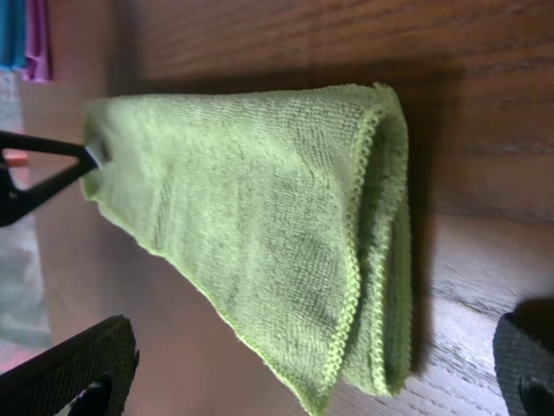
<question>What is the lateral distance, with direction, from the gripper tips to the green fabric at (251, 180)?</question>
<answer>left by 1.0 inches</answer>
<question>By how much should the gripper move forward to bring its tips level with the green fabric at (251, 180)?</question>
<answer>approx. 2.7 inches</answer>
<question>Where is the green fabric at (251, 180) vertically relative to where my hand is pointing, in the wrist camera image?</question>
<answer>up by 0.7 inches</answer>
